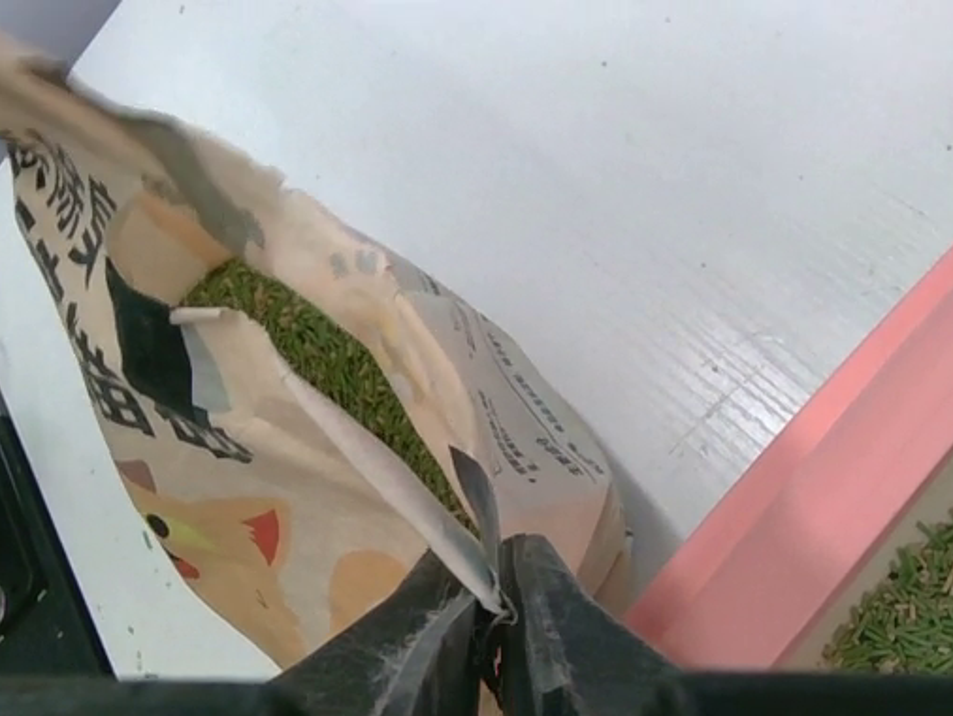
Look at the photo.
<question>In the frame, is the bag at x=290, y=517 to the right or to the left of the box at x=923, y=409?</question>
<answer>left</answer>
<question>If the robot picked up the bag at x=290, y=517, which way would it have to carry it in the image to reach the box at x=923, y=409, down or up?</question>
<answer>up</answer>
